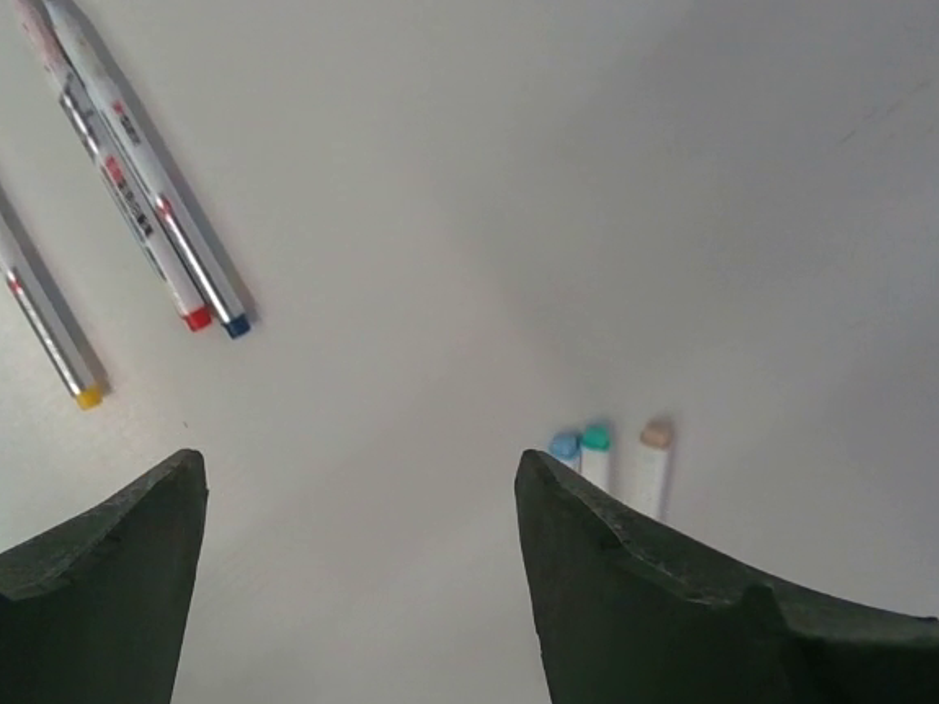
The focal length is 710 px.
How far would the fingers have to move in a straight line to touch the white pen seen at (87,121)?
0.171 m
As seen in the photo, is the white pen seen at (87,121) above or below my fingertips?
above
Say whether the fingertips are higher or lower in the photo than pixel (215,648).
higher
